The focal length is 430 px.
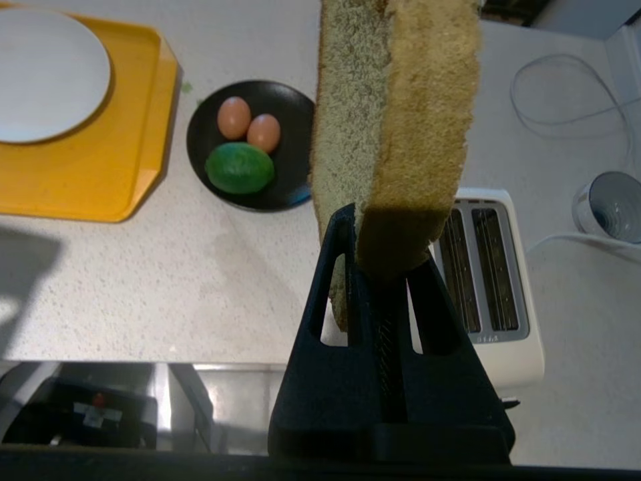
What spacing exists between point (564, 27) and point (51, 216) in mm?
1147

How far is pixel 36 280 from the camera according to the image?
0.513 m

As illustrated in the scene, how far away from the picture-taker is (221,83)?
63.9 centimetres

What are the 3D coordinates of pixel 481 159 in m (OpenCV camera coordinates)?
(0.257, -0.130, 0.684)

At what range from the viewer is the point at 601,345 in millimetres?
616

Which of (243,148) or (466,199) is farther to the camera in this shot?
(243,148)

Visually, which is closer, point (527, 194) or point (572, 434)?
point (572, 434)

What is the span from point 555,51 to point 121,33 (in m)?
0.747

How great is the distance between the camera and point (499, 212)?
46.6cm

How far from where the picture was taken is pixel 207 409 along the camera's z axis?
20.33 inches

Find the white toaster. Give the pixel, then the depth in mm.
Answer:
(487, 294), 434 mm

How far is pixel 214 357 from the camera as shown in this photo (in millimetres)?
522

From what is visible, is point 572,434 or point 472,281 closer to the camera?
point 472,281

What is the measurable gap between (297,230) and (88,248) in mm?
261

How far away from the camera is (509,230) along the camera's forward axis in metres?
0.461

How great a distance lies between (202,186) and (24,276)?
0.235m

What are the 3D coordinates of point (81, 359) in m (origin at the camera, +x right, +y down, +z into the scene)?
(-0.272, 0.135, 0.495)

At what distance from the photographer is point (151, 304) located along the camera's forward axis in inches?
20.78

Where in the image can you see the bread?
(394, 127)
